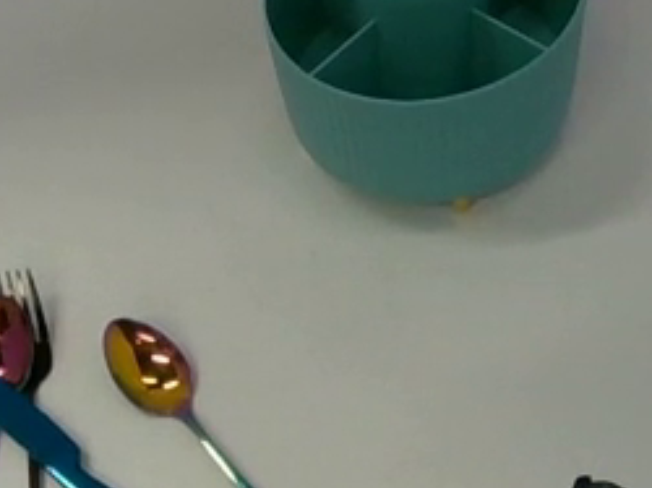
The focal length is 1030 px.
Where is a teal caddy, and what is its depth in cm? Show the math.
Pixel: (429, 131)
Endpoints: (269, 40), (580, 40)
Apparent span = 580 - 269 = 311 px
Actual span ~ 14.6 cm
Depth = focal length * actual span / apparent span = 1030 * 14.6 / 311 = 48.4 cm
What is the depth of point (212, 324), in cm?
51.4
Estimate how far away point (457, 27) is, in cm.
45.6
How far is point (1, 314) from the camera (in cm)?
51.4
